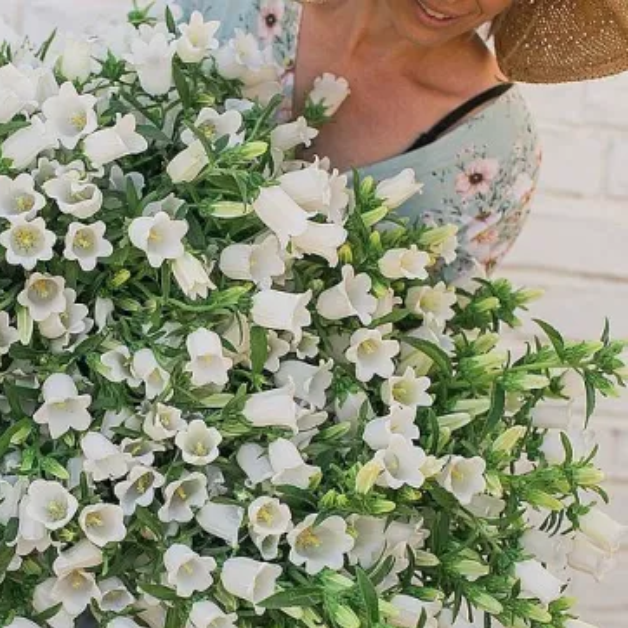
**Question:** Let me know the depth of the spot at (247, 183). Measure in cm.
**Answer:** Roughly 207 cm

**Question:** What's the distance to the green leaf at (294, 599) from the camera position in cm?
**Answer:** Roughly 208 cm

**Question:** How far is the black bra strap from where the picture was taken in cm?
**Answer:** Roughly 242 cm

